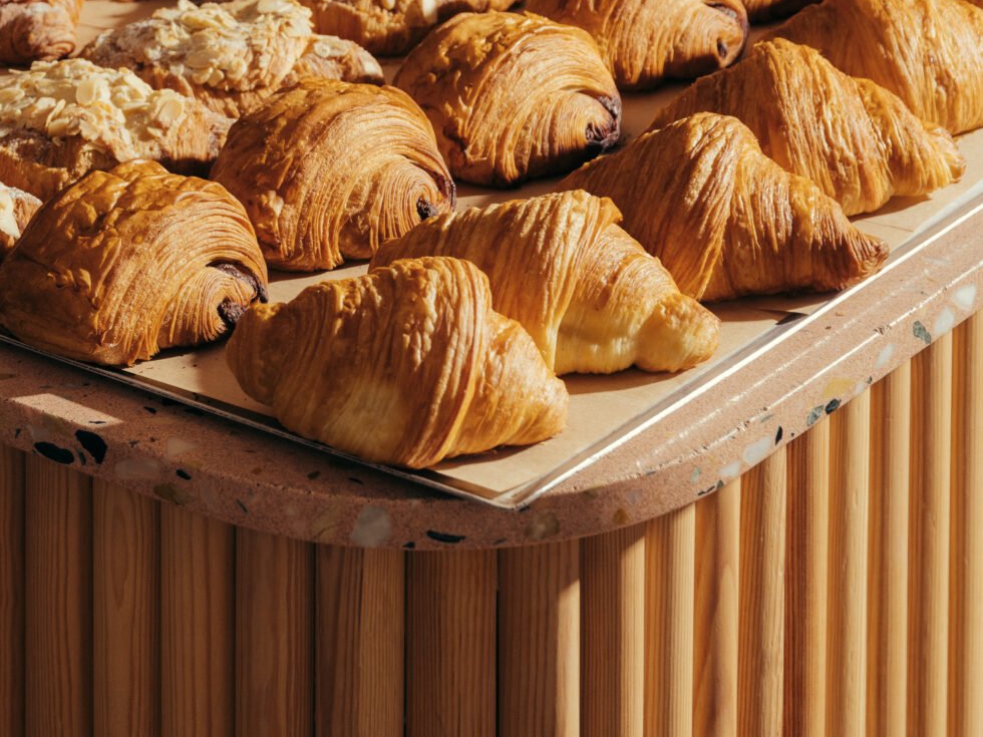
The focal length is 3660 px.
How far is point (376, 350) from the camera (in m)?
2.823
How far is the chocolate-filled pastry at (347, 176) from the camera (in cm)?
341.4
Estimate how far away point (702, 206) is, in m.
3.194
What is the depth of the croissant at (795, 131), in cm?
345.7
